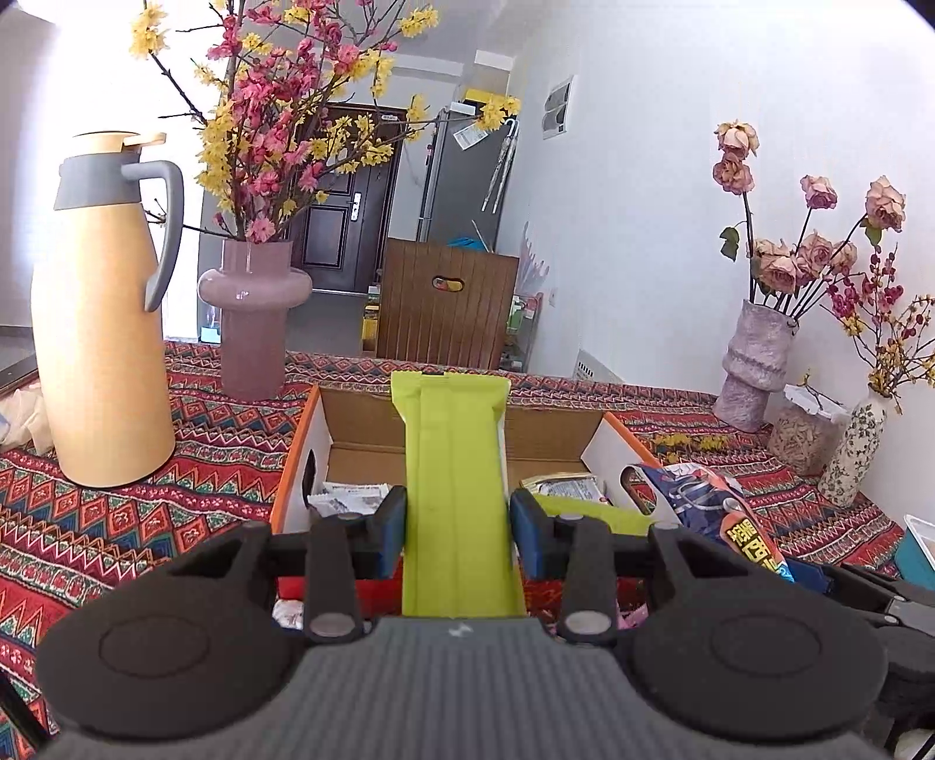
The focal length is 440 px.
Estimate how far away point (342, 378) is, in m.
0.628
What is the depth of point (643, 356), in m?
1.295
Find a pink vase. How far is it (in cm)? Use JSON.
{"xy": [253, 322], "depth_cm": 48.0}
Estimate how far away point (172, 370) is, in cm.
54.0
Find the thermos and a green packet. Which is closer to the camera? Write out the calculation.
Thermos: pixel (99, 327), depth ≈ 25.4 cm
Green packet: pixel (453, 497), depth ≈ 13.0 cm
Compare the depths: 13.0 < 25.4
Answer: green packet
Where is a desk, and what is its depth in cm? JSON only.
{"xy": [222, 444], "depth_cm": 40.9}
